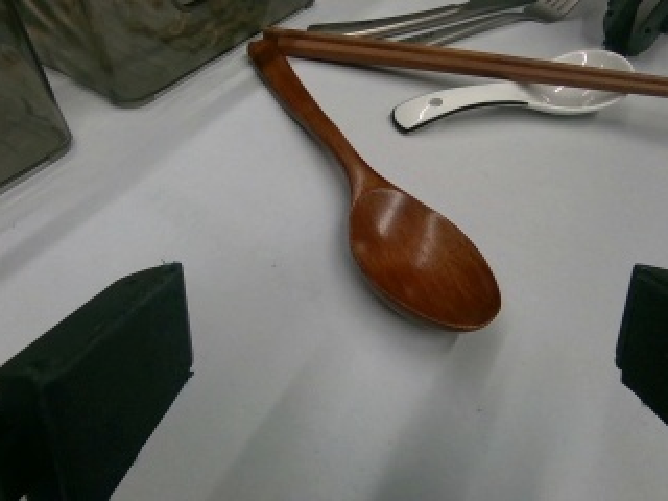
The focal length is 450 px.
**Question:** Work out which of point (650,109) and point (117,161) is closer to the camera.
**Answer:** point (117,161)

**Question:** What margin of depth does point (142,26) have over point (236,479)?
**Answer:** around 2.7 inches

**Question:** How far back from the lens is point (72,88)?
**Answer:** around 8.2 inches

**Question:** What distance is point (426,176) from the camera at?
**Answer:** around 7.7 inches

